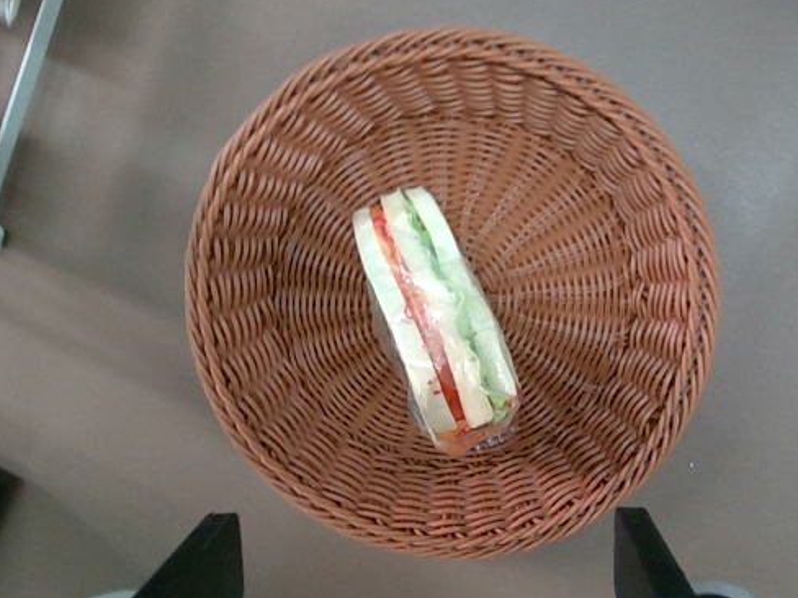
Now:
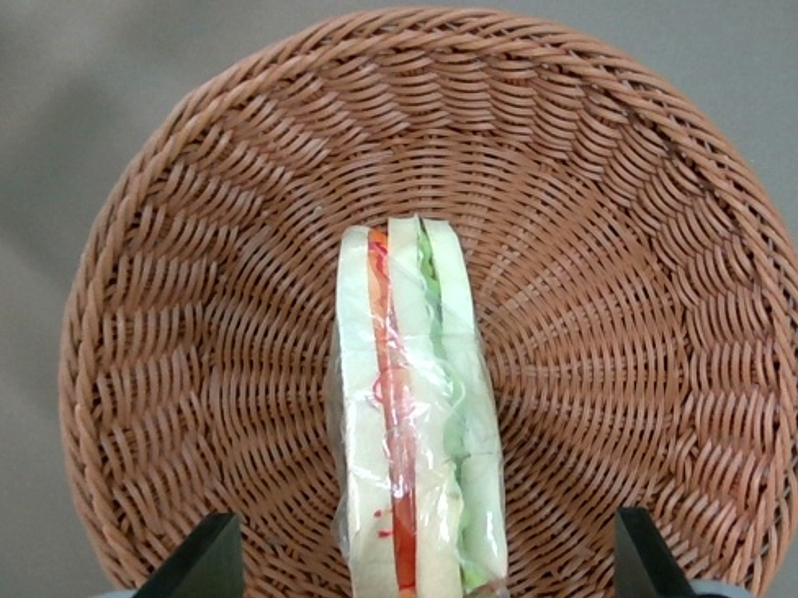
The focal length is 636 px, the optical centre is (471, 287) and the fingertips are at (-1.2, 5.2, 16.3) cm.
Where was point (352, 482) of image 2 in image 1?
[409, 370]
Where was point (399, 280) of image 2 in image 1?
[400, 237]
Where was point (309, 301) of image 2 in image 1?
[344, 272]
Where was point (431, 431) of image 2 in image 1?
[448, 325]
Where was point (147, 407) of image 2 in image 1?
[260, 377]
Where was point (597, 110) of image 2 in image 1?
[500, 76]
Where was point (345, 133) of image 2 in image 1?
[330, 145]
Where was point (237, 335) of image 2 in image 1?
[302, 311]
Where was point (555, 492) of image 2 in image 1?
[556, 352]
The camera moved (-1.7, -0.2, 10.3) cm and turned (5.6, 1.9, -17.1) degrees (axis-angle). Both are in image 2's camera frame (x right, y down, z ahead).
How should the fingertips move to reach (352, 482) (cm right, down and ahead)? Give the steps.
Same point in image 1: (409, 370)
Lens distortion: small
Without the rotation = (409, 370) rotated by (-5.6, -1.9, 17.1) degrees = (355, 408)
Parallax in y = 408 - 482 = -74 px
Pixels from centre = 408 - 287 = 121 px
Depth = (focal length * move down - pixels from centre * move ahead) / parallax = (636 * (-0.2) - 121 * 10.3) / (-74) = (-127.2 - 1246.3) / (-74) = -1373.5 / (-74) = 18.6 cm
Right of the camera = (x - centre x) * depth / focal length = (352 - 471) * 18.6 / 636 = -3.5 cm
Down from the camera = (y - centre y) * depth / focal length = (482 - 287) * 18.6 / 636 = 5.7 cm
From the fingertips = (right, down, depth) - fingertips = (-3.5, 5.7, 18.6) - (-1.2, 5.2, 16.3) = (-2.3, 0.5, 2.3) cm
Is that point where the fingertips would close? no
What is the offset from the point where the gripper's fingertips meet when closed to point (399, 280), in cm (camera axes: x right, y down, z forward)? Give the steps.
Same point in image 1: (400, 237)
Lens distortion: small, but the point shifts too little to triangulate reliably
Depth by eye: about 23.4 cm
Right of the camera = (x - centre x) * depth / focal length = (399 - 471) * 23.4 / 636 = -2.6 cm
Down from the camera = (y - centre y) * depth / focal length = (280 - 287) * 23.4 / 636 = -0.3 cm
From the fingertips = (right, down, depth) - fingertips = (-2.6, -0.3, 23.4) - (-1.2, 5.2, 16.3) = (-1.4, -5.5, 7.1) cm
Is that point where the fingertips would close? no
